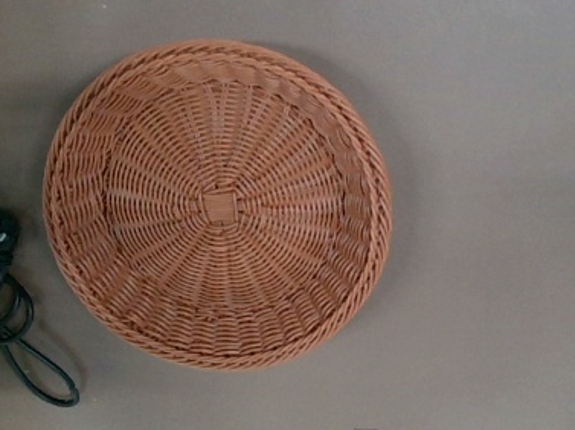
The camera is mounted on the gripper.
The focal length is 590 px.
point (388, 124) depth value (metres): 0.513
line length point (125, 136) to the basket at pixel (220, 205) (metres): 0.102
